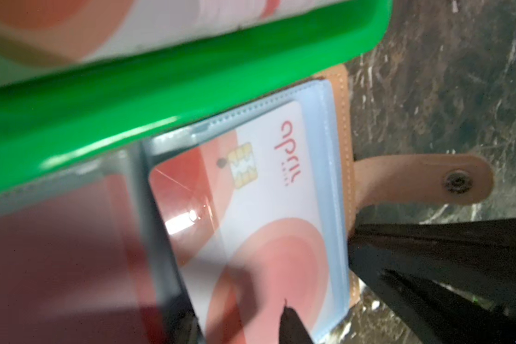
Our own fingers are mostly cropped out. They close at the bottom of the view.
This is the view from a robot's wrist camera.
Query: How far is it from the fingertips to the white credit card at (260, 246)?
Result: The straight-line distance between the gripper tips and the white credit card at (260, 246) is 2.3 centimetres.
